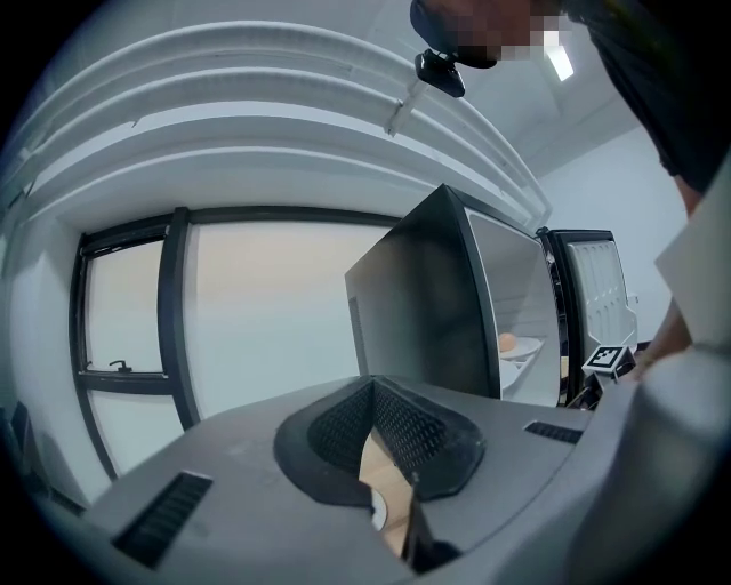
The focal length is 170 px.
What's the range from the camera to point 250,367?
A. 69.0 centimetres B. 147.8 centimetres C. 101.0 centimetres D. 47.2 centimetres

A

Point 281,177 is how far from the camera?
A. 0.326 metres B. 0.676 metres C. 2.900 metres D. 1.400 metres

B

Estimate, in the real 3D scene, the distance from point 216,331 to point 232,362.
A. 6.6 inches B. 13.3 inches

A

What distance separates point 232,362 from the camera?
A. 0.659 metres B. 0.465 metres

A

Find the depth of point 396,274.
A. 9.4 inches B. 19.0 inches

A

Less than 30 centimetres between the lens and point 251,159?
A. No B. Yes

A

